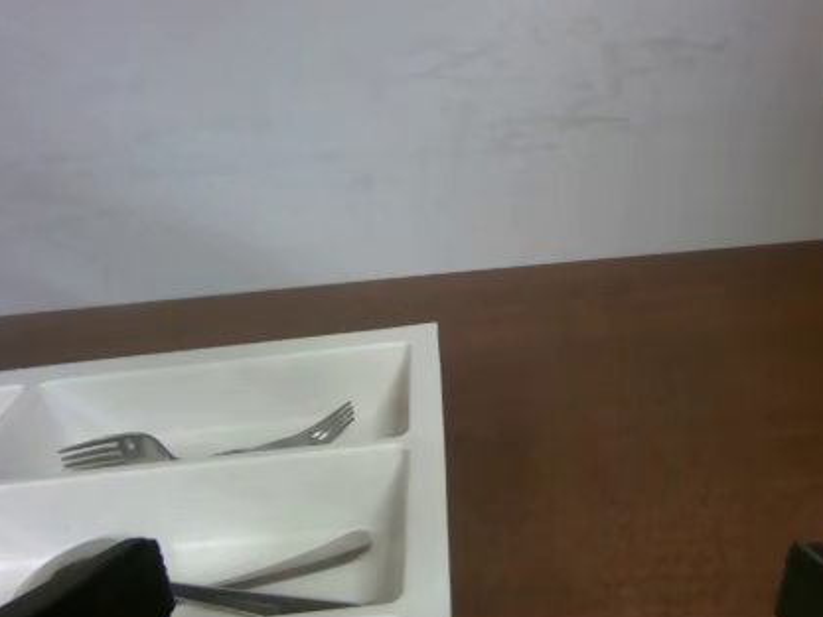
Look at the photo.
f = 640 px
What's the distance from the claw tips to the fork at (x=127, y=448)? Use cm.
35.9
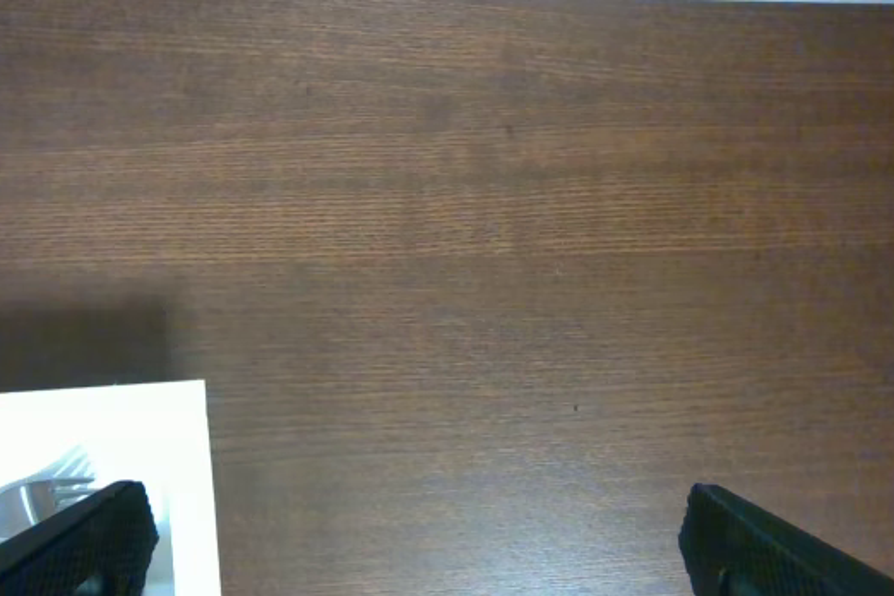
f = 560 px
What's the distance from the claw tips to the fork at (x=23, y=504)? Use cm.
26.6
